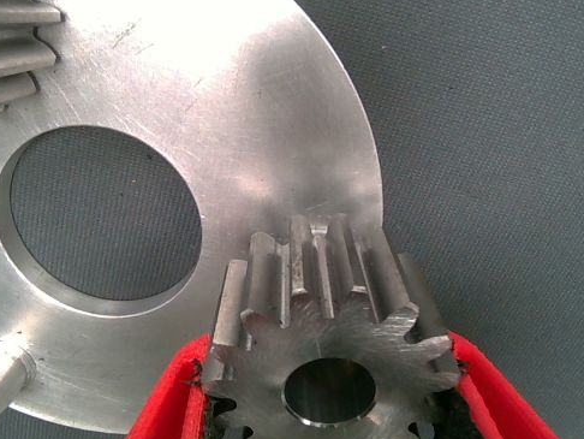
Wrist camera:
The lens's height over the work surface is 11cm.
